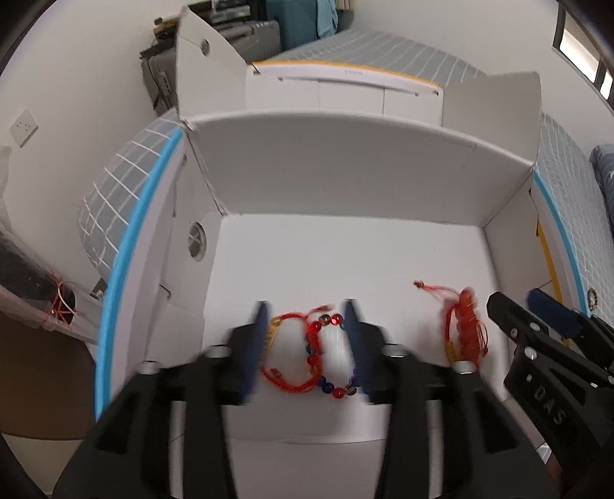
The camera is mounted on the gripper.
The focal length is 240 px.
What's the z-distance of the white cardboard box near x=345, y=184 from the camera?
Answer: ~0.205m
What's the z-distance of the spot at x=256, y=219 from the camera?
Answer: ~0.243m
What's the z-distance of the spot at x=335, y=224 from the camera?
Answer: ~0.242m
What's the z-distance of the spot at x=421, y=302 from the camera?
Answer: ~0.204m
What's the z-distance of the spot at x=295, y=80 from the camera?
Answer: ~0.304m
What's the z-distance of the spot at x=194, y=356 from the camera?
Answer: ~0.168m
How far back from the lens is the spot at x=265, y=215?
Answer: ~0.246m
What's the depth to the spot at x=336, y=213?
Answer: ~0.242m
